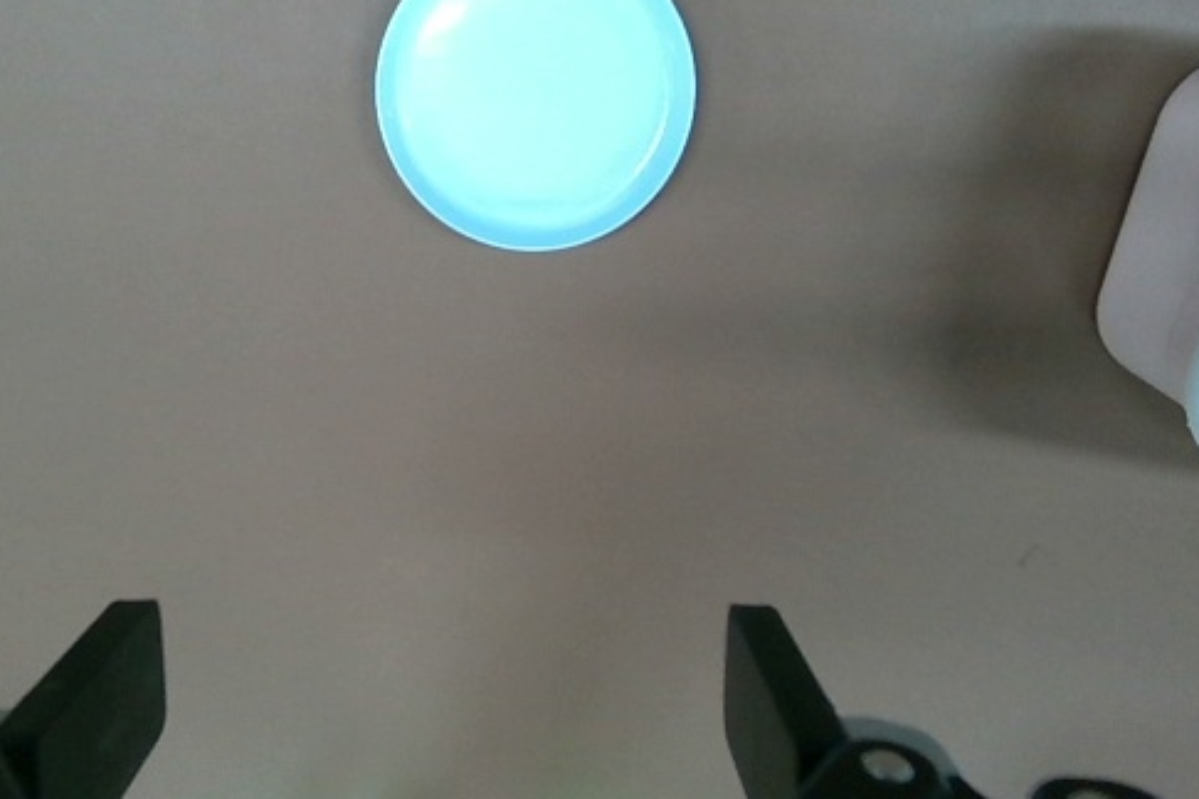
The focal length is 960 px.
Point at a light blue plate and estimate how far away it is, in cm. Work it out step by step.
Pixel: (536, 53)
Edges: (378, 88), (694, 88)
Apparent size = 694 - 378 = 316 px
Physical size ≈ 18.5 cm
Depth = focal length × physical size / apparent size = 960 × 18.5 / 316 = 56.2 cm
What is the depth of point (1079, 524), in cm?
62.6
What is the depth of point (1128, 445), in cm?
61.1
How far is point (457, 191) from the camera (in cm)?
58.1
